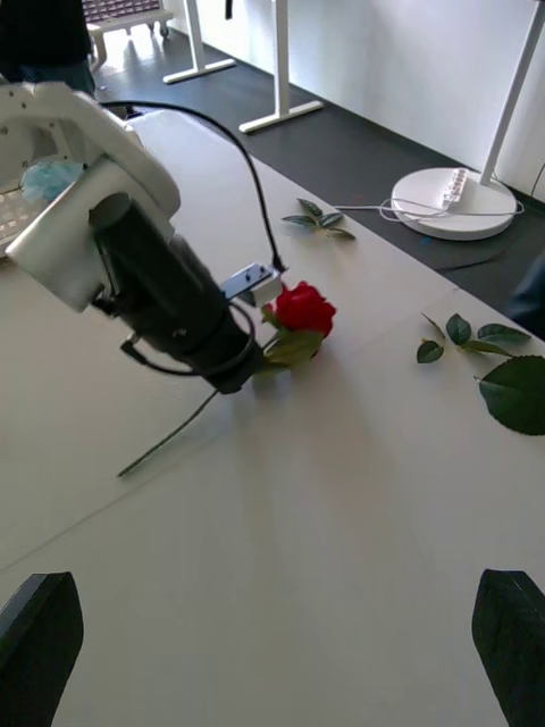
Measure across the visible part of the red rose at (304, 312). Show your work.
Real size ≈ 5.2 cm
Edge pixels: (289, 328), (321, 296)
Apparent size = sqrt((321 - 289)^2 + (328 - 296)^2) = 45 px
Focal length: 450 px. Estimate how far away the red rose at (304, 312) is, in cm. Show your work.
Distance from the camera = focal length * real size / apparent size = 450 * 5.2 / 45 = 52.0 cm
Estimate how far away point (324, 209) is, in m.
0.782
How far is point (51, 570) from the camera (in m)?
0.417
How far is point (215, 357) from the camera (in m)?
0.416
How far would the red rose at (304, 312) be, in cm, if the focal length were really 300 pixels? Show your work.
Distance from the camera = focal length * real size / apparent size = 300 * 5.2 / 45 = 34.7 cm
